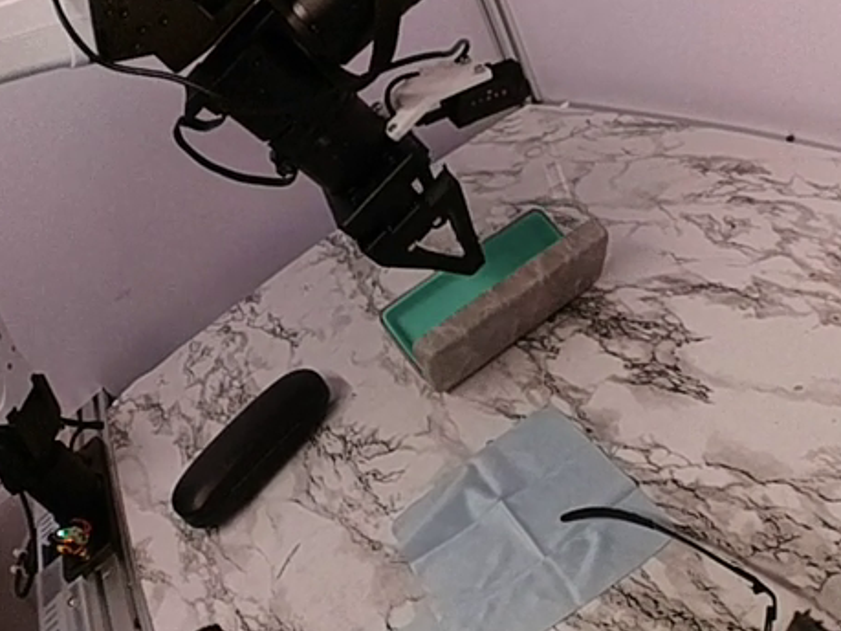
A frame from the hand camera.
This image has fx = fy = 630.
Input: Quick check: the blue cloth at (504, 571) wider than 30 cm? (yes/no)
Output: No.
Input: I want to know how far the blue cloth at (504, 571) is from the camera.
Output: Around 13.3 in.
